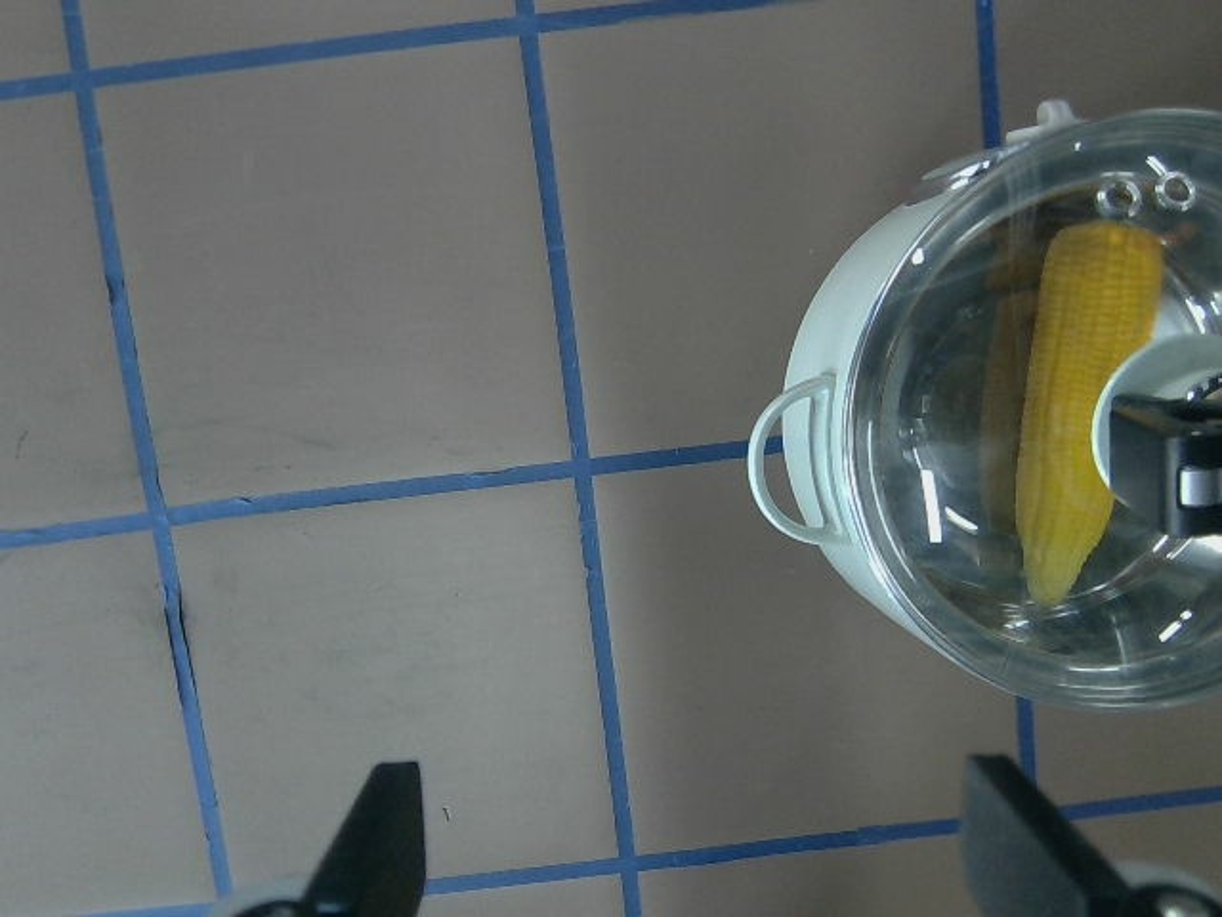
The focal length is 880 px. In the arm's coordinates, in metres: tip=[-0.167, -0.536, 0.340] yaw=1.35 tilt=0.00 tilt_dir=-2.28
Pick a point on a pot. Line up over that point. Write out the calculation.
Pot: at (1135, 640)
Where the gripper would land: (640, 500)
Offset right in the image ≈ 0.220 m
Offset up in the image ≈ -0.048 m
Image right, in the arm's axes = (cos(yaw), sin(yaw)) = (cos(1.35), sin(1.35)) = (0.219, 0.976)
Image up, in the arm's axes = (-sin(yaw), cos(yaw)) = (-0.976, 0.219)
Move = offset right · image right + offset up · image up = 0.220 · (0.219, 0.976) + (-0.048) · (-0.976, 0.219) = (0.095, 0.204) m
New position = tip + move = (-0.167, -0.536) + (0.095, 0.204) = (-0.072, -0.332) m
Length of the move = √(0.095² + 0.204²) = 0.225 m
Lined up to begin with (within 0.02 m)? 0.225 ≥ 0.02, so no
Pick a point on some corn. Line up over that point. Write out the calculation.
Corn: at (1100, 285)
Where the gripper would land: (640, 500)
Offset right in the image ≈ 0.203 m
Offset up in the image ≈ 0.110 m
Image right, in the arm's axes = (cos(yaw), sin(yaw)) = (cos(1.35), sin(1.35)) = (0.219, 0.976)
Image up, in the arm's axes = (-sin(yaw), cos(yaw)) = (-0.976, 0.219)
Move = offset right · image right + offset up · image up = 0.203 · (0.219, 0.976) + 0.110 · (-0.976, 0.219) = (-0.063, 0.222) m
New position = tip + move = (-0.167, -0.536) + (-0.063, 0.222) = (-0.230, -0.314) m
Length of the move = √((-0.063)² + 0.222²) = 0.231 m
Lined up to begin with (within 0.02 m)? 0.231 ≥ 0.02, so no
